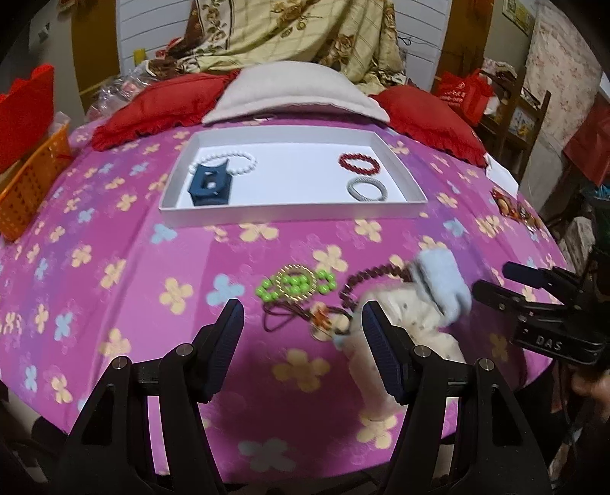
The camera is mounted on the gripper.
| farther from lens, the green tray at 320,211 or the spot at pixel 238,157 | no green tray in view |
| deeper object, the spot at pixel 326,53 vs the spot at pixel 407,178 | the spot at pixel 326,53 |
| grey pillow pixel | 292,93 |
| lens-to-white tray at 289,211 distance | 25.8 centimetres |
